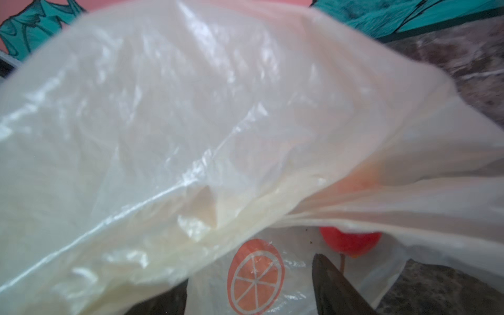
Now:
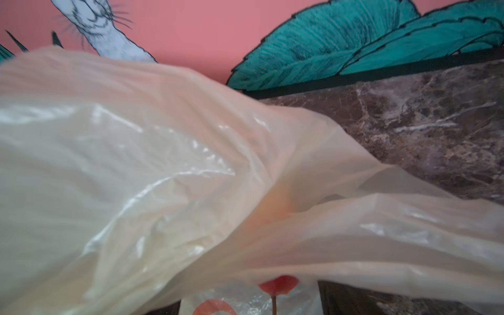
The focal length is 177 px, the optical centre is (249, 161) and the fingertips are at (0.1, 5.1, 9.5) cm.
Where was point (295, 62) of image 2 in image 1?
[348, 21]
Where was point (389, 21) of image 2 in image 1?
out of view
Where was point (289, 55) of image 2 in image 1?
[341, 14]
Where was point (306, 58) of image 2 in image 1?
[360, 16]
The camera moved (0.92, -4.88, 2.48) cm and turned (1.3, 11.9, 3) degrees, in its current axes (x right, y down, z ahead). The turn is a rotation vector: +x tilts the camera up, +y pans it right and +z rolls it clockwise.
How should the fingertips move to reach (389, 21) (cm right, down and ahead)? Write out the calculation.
Match in image 1: out of view, so can't triangulate
Depth ≈ 17.8 cm
Right of the camera ≈ 14.2 cm
Down from the camera ≈ -13.2 cm
From the fingertips = (right, down, depth) − fingertips = (14.2, -13.2, 17.8) − (0.1, 5.1, 9.5) = (14.1, -18.3, 8.3) cm
Between the fingers? no
